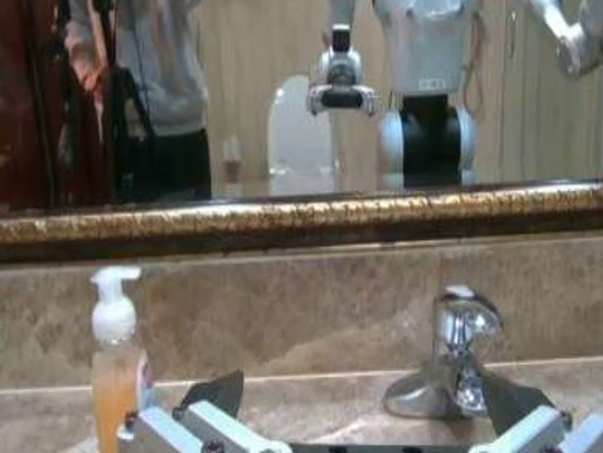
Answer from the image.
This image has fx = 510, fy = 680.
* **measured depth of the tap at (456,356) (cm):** 41.1
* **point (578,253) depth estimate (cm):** 47.8
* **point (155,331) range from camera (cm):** 52.9
